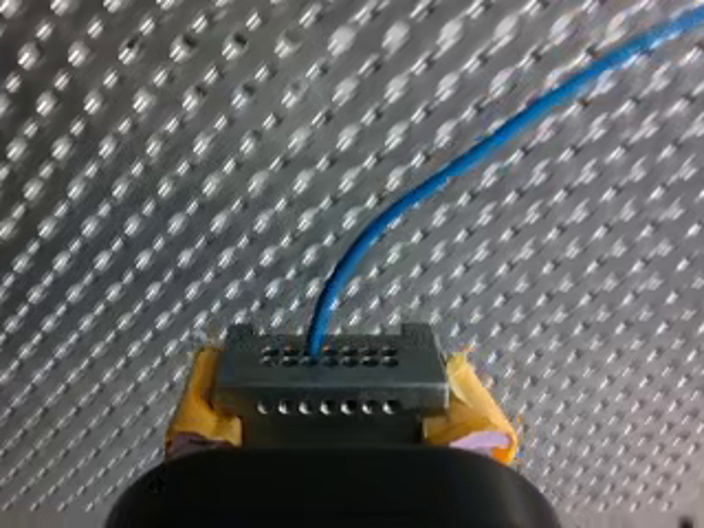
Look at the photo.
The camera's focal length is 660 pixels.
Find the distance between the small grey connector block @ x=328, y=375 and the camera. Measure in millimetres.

about 116 millimetres

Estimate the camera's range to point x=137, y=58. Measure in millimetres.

about 255 millimetres

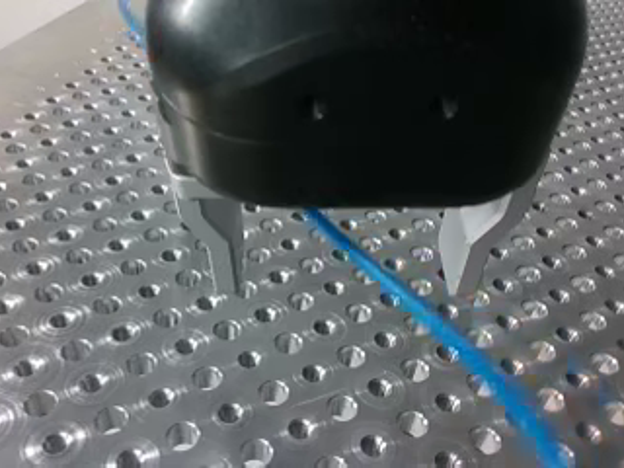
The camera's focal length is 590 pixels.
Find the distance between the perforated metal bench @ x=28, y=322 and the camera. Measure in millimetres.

about 182 millimetres

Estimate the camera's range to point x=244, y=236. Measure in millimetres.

about 227 millimetres

